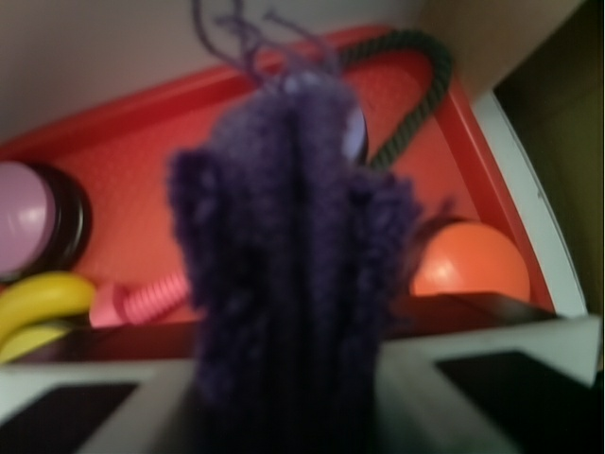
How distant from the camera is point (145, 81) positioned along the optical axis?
200 mm

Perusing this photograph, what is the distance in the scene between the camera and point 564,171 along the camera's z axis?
209 millimetres

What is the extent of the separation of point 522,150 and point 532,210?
4.6 cm

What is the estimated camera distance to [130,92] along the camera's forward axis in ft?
0.667

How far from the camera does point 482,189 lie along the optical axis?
204mm

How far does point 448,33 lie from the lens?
19.1 cm

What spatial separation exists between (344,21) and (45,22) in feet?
0.580

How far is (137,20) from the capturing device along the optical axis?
0.526 ft

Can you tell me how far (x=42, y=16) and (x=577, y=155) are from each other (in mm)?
336

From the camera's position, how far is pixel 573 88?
18.4 centimetres

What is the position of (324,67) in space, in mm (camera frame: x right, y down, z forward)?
(26, -114, 213)

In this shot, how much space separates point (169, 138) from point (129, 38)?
65mm

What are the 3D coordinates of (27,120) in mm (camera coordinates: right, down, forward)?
(-174, -74, 193)

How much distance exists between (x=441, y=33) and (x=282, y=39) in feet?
0.348

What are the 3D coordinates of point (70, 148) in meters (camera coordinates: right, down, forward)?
(-0.151, -0.058, 0.208)

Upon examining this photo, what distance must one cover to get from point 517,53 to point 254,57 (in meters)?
0.157

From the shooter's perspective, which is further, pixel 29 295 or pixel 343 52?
pixel 343 52

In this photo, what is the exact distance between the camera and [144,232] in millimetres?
203

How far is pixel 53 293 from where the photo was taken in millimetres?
175

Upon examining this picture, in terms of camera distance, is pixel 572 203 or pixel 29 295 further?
pixel 572 203

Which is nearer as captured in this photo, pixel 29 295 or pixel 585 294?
pixel 29 295
